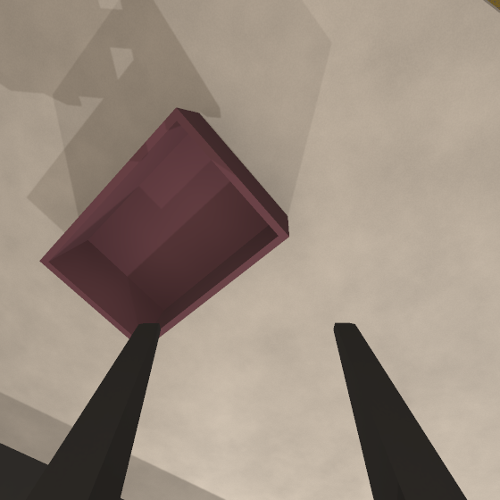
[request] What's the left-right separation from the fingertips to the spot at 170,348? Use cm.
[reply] 6.6 centimetres left
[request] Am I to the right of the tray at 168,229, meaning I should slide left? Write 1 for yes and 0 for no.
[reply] 1
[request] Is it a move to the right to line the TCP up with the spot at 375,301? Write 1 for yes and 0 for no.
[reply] 1
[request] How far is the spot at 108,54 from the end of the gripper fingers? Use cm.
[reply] roughly 17.9 centimetres
